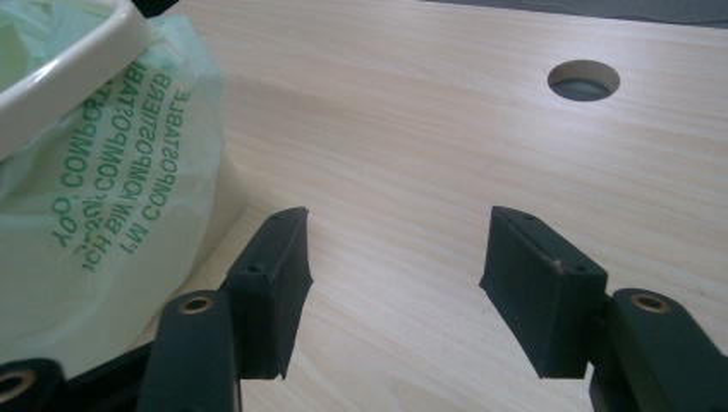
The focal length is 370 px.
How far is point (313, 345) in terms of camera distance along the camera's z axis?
218 millimetres

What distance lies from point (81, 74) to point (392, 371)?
0.206 metres

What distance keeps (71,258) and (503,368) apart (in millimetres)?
216

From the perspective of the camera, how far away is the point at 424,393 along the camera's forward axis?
0.192 metres

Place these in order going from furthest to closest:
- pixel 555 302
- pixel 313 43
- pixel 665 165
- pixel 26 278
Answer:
pixel 313 43 → pixel 665 165 → pixel 26 278 → pixel 555 302

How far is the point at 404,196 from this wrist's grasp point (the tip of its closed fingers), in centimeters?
15.2

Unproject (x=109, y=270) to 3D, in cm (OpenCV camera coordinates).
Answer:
(-12.6, 3.2, 18.3)

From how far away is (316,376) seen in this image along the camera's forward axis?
208 millimetres

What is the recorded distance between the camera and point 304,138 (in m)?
0.319

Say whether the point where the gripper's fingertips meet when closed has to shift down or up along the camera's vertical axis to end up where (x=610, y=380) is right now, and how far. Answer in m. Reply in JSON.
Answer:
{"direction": "down", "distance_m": 0.024}

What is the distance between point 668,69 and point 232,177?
0.330 m

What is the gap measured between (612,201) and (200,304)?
0.797 ft

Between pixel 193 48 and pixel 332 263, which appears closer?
pixel 193 48

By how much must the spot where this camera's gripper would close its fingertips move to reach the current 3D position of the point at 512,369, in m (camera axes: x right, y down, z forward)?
(0.067, 0.077, 0.077)

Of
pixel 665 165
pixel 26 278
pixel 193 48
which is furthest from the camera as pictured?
pixel 665 165

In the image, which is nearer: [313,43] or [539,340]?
[539,340]

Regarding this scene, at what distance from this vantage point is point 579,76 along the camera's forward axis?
303 millimetres

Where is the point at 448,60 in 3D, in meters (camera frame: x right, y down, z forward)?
(0.077, -0.131, 0.335)

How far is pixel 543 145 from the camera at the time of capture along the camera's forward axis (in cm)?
26.2

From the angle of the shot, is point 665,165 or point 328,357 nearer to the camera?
point 328,357

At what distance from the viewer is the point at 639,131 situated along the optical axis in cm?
25.1

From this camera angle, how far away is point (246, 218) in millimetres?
283

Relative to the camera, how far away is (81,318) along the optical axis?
0.184 m

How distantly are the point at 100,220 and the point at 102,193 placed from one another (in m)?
0.013

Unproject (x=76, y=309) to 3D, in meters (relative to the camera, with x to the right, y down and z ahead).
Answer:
(-0.139, 0.050, 0.180)

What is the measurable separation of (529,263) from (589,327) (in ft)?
0.054

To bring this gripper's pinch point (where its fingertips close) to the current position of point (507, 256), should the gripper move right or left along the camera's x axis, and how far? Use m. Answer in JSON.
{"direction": "right", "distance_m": 0.026}
